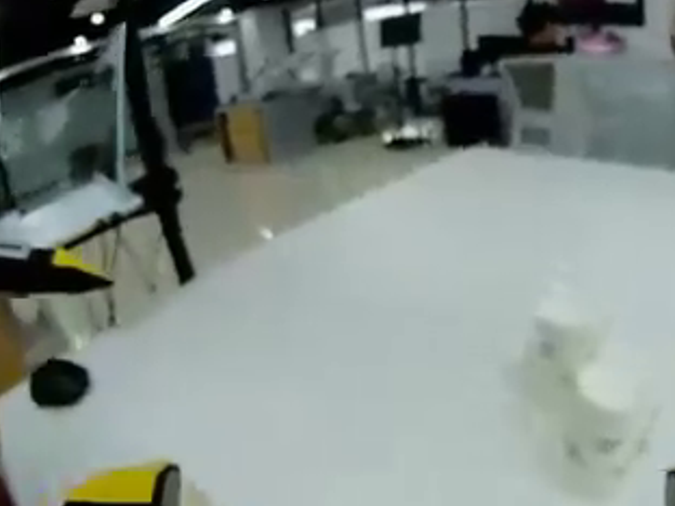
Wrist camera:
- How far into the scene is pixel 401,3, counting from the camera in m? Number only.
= 5.03
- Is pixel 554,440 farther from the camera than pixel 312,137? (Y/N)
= N
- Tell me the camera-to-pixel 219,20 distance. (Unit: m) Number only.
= 5.39
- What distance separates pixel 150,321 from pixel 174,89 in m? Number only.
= 5.72
